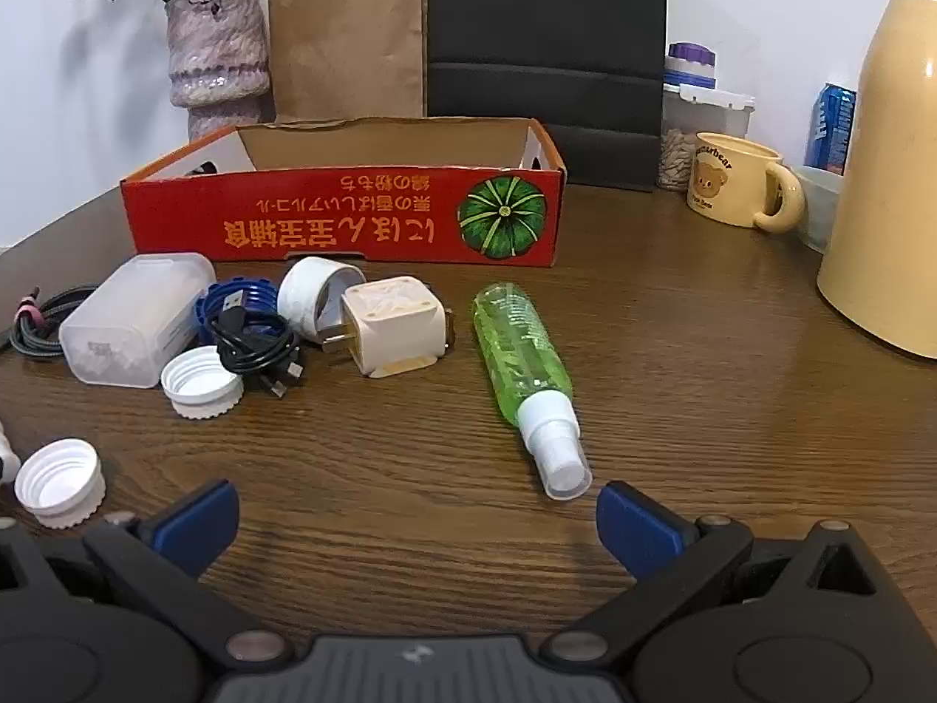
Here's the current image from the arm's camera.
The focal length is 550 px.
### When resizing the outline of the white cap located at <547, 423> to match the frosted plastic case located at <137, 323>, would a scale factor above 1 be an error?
No.

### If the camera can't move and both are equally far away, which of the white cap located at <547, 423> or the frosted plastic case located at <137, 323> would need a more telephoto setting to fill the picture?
The white cap.

